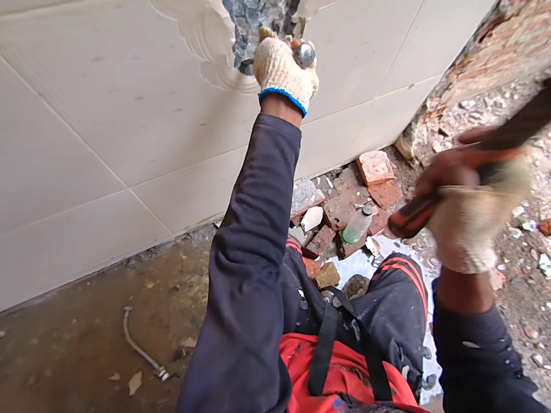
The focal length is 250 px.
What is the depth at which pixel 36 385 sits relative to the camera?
66.4cm

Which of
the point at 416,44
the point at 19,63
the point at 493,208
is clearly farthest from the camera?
the point at 416,44

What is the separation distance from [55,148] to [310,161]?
2.200ft

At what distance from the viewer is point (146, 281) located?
81.1cm

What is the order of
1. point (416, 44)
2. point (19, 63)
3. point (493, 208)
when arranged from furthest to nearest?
point (416, 44) → point (19, 63) → point (493, 208)

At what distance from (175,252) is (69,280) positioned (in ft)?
0.966

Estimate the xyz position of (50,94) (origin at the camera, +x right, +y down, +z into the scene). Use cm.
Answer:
(-29.1, -14.5, 32.9)

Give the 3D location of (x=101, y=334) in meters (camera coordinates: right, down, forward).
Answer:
(-0.507, 0.373, 0.738)

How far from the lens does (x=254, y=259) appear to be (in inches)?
11.50

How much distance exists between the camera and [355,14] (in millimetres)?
439

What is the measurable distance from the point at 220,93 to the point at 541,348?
45.25 inches

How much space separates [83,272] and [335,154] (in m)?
0.871

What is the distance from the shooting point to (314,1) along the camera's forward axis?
15.40 inches

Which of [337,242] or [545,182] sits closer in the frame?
[337,242]

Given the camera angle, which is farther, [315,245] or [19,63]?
[315,245]

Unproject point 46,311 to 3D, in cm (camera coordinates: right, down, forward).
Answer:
(-64.9, 30.0, 72.0)

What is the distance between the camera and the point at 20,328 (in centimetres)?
70.9

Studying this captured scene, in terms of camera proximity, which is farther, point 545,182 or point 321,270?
point 545,182

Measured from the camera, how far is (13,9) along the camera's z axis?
0.255 m

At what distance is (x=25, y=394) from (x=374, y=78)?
1199mm

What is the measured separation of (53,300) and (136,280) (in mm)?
217

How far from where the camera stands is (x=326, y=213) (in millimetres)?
860

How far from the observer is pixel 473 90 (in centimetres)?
115.9
